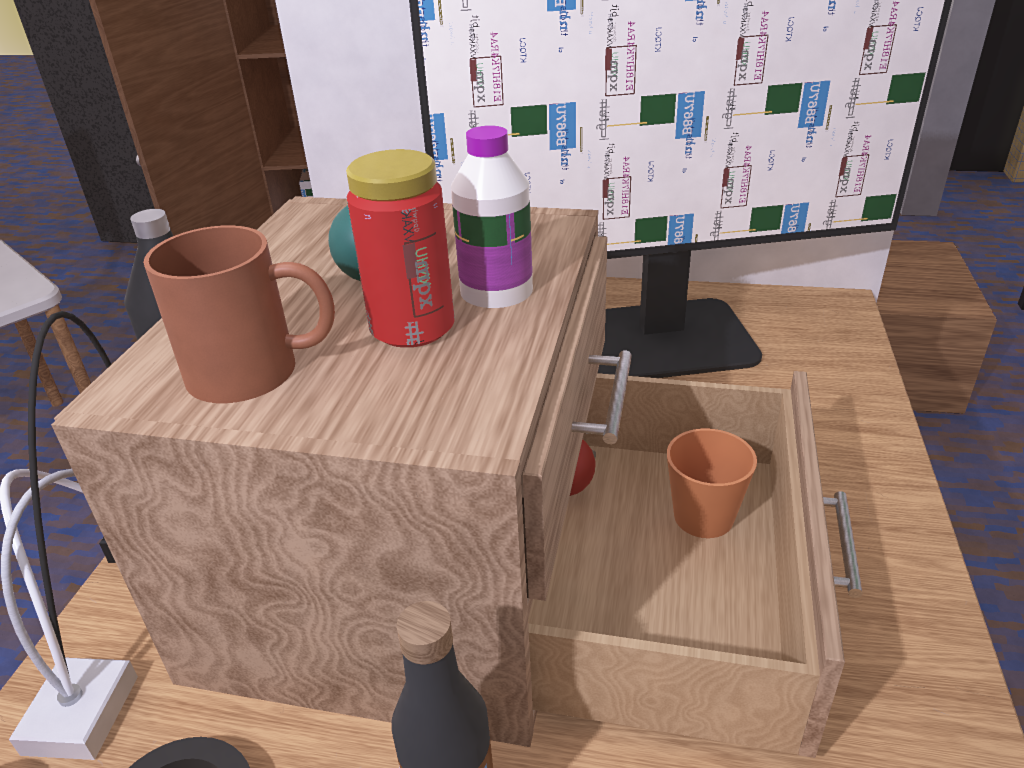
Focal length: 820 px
Quick one: the mug at [230, 311] or the cup at [708, 465], which is farther out from the camera?
cup
From where this photo was taken, how far away is point [682, 304] (millimeters)? Just the number.
1082
Please verify whether the lens is less than 800 millimetres from the bottle at [436, 698].
Yep
Of point [111, 724] and point [397, 310], which is a longer way from the camera?
point [111, 724]
what is distance of point [910, 671] to the camera
Use millimeters. Just the number.
679
What's the z-distance of point [663, 265] from the camera (millimeters)? Just the number.
1045
